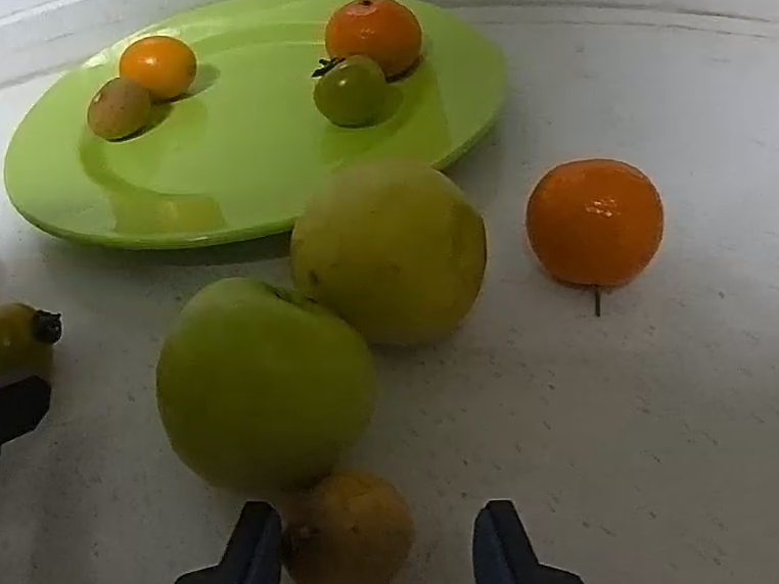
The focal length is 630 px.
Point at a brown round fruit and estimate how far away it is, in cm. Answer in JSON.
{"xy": [348, 538], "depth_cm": 11.8}
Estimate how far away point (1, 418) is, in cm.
14.2
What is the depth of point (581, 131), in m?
0.243
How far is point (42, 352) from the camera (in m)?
0.167
